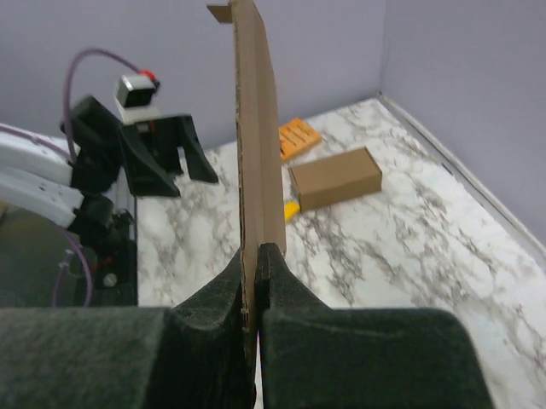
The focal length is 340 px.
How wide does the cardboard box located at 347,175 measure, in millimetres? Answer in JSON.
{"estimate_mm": 102}
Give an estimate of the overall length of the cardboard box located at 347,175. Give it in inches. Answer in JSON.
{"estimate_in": 7.1}
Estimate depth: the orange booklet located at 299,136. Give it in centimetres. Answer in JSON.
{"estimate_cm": 86.2}
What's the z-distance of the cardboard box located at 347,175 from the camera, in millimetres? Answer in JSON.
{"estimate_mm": 704}
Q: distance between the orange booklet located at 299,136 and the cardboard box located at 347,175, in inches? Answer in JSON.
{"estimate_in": 8.4}
